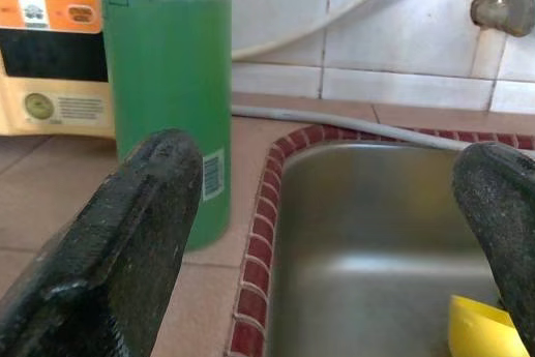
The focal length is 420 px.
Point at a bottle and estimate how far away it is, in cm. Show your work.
Position in the image: (169, 105)
Edges: (107, 64), (231, 61)
Apparent span = √((231 - 107)² + (64 - 61)²) = 124 px
Actual span ≈ 5.8 cm
Distance from the camera = focal length × actual span / apparent span = 420 × 5.8 / 124 = 19.6 cm
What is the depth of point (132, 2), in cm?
17.3
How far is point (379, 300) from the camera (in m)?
0.41
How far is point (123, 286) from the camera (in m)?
0.06
